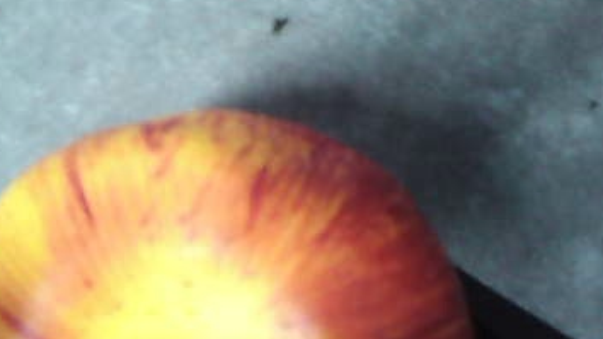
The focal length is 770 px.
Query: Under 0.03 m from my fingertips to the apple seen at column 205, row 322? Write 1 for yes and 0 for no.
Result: 0
